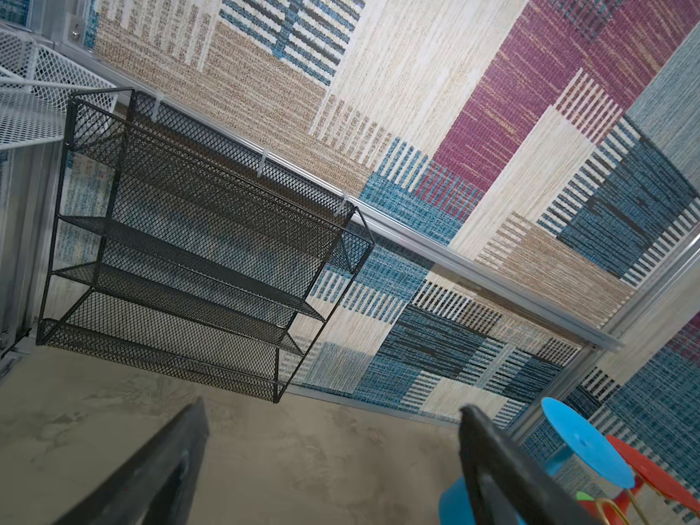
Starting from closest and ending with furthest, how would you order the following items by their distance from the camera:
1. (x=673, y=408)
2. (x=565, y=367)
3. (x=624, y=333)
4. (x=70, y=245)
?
1. (x=70, y=245)
2. (x=673, y=408)
3. (x=624, y=333)
4. (x=565, y=367)

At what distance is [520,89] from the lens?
476mm

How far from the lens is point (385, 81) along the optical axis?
0.43 meters

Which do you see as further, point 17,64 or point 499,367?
point 499,367

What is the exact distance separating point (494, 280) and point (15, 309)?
2.668ft

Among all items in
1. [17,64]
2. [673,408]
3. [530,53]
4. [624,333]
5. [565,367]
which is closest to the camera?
[17,64]

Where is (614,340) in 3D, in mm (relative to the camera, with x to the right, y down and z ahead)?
(637, 176, 765)

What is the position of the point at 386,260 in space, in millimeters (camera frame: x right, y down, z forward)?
(67, -5, 582)

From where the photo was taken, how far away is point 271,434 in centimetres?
51.1

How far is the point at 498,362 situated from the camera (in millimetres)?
802

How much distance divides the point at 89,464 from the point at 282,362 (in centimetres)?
33.0

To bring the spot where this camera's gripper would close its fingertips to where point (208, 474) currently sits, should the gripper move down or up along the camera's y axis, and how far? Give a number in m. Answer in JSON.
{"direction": "down", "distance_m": 0.230}

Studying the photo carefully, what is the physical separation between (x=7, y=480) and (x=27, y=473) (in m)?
0.01

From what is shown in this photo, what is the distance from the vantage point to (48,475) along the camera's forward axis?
0.32 meters

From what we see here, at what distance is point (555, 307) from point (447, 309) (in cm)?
23.4

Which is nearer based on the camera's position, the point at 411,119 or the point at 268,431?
the point at 411,119

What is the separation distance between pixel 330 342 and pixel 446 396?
0.39 meters

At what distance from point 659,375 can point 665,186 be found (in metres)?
0.40

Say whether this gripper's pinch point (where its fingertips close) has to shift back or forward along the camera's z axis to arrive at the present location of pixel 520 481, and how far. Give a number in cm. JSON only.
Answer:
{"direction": "back", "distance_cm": 2.7}

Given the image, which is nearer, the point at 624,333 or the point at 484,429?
the point at 484,429

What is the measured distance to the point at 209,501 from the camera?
38.6 cm

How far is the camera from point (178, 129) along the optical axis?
36.5cm

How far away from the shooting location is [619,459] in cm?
28.0

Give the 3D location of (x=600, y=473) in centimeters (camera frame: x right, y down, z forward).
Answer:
(19.7, 15.5, 25.1)

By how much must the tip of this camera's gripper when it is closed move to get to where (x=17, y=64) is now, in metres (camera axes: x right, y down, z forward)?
(-0.313, -0.226, 0.161)

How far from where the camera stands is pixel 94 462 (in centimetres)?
35.0

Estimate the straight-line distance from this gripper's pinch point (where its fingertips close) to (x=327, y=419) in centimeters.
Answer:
56.6
